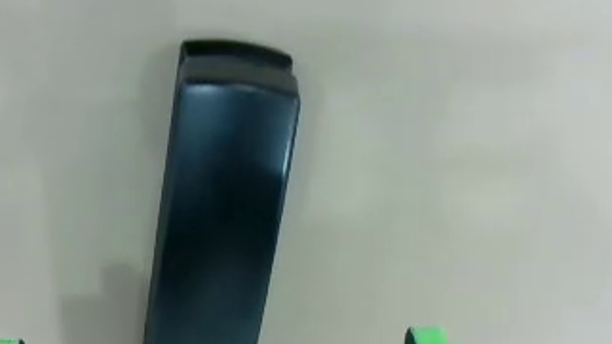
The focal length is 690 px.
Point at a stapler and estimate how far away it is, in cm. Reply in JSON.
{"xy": [223, 246], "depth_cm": 15.9}
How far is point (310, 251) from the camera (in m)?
0.210
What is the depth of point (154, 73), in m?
0.202
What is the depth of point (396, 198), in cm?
20.8
